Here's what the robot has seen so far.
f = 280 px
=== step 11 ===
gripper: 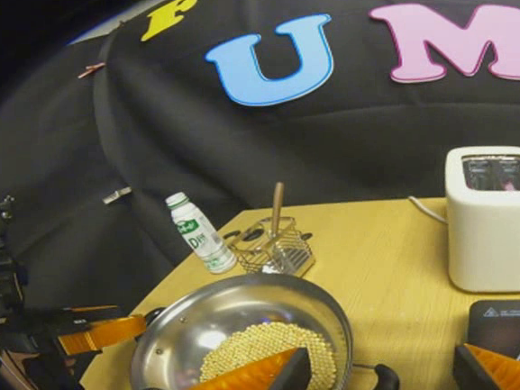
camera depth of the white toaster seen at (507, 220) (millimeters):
155
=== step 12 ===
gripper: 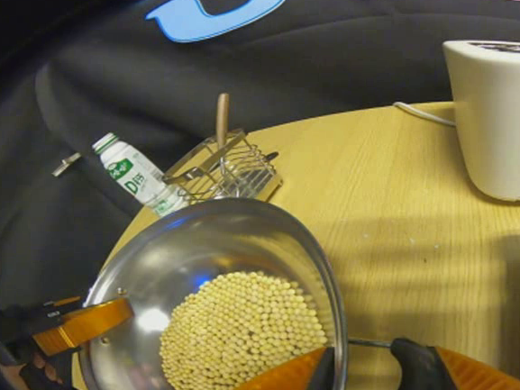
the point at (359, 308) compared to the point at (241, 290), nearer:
point at (359, 308)
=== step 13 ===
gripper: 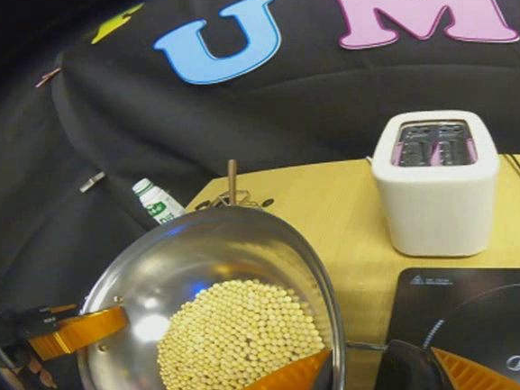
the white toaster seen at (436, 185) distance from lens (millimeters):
193
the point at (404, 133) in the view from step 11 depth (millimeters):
543
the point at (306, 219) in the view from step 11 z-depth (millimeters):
576
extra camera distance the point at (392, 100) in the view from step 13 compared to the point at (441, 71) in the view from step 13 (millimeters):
105
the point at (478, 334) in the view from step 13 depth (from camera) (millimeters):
136
